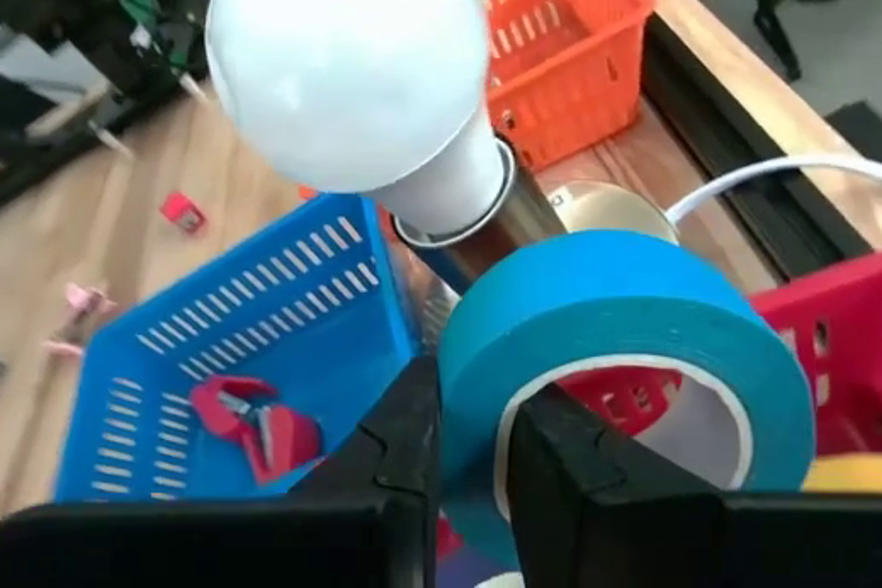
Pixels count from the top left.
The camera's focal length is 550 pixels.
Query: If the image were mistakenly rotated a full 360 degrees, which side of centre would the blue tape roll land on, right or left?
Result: right
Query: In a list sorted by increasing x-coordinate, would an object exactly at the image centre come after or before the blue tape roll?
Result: before
